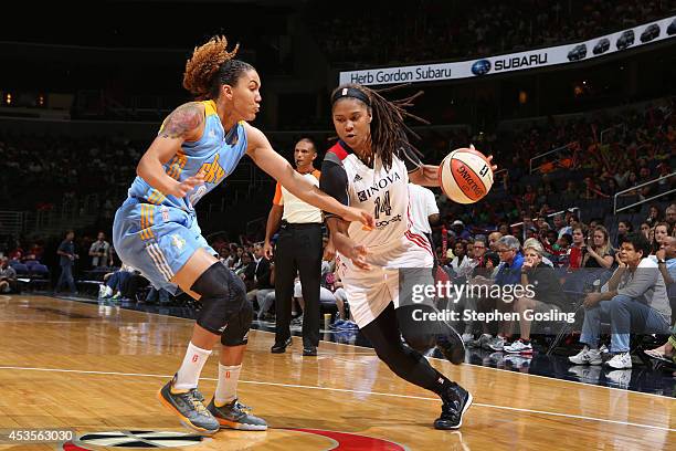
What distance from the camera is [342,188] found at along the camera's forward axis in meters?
4.56

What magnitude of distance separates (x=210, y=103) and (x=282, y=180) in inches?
22.3

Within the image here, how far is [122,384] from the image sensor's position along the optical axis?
601 centimetres

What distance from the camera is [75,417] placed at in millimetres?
4586

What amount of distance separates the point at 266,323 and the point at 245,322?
28.2ft

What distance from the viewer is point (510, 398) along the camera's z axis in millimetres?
6000

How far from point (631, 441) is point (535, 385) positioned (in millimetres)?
2417

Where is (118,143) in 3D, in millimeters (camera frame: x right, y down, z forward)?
(-8663, -3252, 32969)

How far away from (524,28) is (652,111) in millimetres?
6060

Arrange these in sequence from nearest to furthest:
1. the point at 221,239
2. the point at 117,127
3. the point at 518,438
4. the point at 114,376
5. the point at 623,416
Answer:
the point at 518,438 < the point at 623,416 < the point at 114,376 < the point at 221,239 < the point at 117,127

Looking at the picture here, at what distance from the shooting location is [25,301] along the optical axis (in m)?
17.4

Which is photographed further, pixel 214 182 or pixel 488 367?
pixel 488 367

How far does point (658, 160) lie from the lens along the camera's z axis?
17938 mm

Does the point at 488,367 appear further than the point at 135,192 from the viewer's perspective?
Yes

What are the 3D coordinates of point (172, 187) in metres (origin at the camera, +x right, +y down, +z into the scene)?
(-0.76, -0.18, 3.87)

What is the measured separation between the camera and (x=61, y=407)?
16.1ft

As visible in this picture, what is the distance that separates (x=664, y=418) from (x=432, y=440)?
1.84 m

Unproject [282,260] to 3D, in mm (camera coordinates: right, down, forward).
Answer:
(-579, 361, 8664)

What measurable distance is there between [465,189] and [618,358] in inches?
161

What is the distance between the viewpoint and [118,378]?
6301 millimetres

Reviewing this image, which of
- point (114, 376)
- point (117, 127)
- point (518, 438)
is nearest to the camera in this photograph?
point (518, 438)

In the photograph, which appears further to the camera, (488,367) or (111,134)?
(111,134)

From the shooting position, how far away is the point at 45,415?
4.61 meters
